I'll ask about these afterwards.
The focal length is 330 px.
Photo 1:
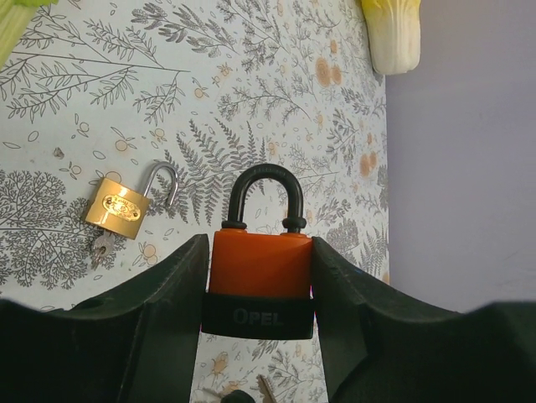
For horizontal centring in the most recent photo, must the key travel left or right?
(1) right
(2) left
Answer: (1)
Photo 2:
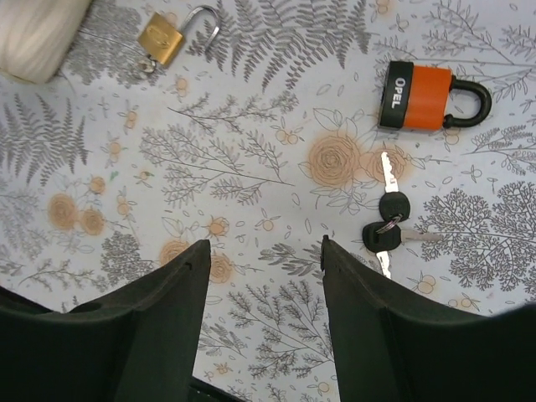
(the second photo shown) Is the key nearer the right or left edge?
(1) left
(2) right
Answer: (2)
